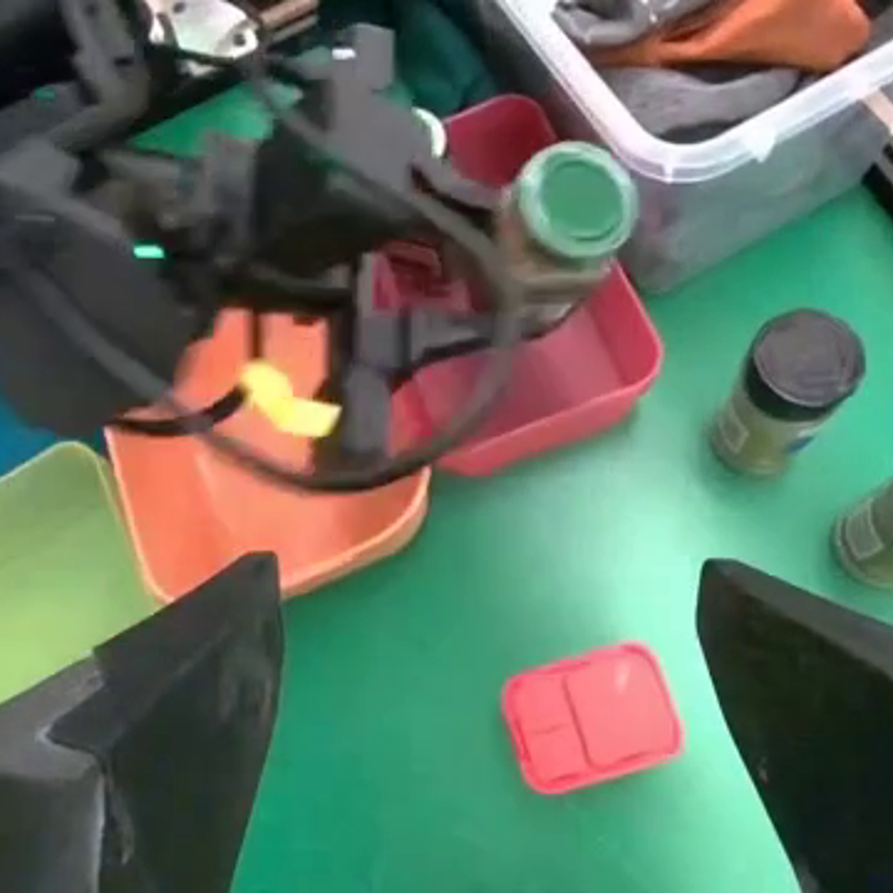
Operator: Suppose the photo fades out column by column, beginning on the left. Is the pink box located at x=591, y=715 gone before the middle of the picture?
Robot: no
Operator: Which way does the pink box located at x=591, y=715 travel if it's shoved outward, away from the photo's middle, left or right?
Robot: right
